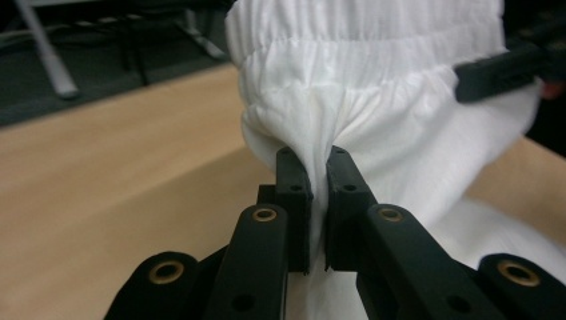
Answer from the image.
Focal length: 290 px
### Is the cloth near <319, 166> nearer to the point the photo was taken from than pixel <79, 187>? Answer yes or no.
yes

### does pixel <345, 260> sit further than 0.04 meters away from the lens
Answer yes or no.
yes

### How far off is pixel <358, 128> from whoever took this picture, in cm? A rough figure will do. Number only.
13

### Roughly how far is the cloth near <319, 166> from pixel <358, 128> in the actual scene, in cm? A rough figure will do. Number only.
4

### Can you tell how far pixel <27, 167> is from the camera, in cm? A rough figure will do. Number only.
28

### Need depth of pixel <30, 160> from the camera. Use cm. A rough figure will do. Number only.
29

